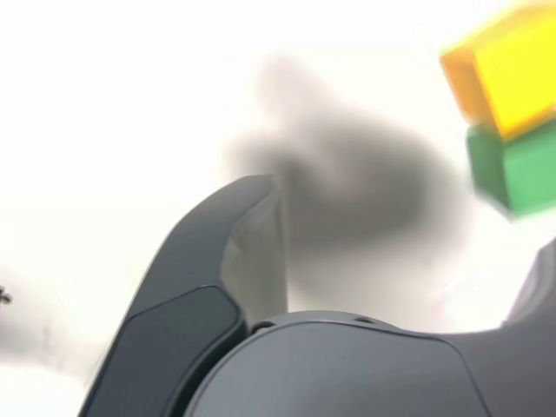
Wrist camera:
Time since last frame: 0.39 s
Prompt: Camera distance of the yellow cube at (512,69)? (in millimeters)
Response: 143

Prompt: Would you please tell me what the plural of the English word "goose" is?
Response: The plural of "goose" is "geese".

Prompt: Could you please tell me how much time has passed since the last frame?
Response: 0.39 s

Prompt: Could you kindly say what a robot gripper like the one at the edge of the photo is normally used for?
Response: It is normally used for grasping, holding and moving objects.

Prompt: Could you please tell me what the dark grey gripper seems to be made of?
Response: It seems to be made of smooth, matte plastic.

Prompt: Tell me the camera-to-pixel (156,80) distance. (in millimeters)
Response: 188

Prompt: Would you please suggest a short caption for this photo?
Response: Gripper near two stacked colourful blocks

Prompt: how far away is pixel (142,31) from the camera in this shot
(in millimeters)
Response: 177

